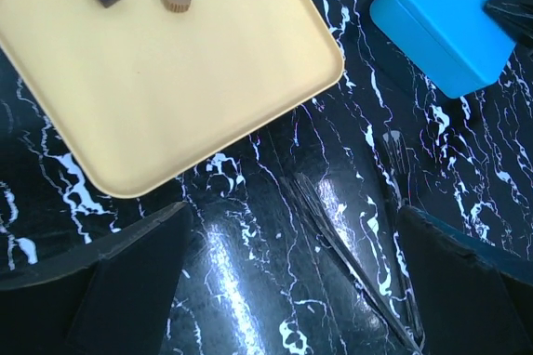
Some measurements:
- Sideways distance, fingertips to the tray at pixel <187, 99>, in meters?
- Left 0.114 m.
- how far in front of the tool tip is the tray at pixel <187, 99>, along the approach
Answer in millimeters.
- 212 mm.
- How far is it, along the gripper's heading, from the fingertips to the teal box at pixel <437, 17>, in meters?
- 0.342 m.
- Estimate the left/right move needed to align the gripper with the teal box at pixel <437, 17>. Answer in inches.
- Right 6.6 in.
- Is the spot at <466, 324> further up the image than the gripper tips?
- No.
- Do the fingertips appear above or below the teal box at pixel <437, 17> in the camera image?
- Below.
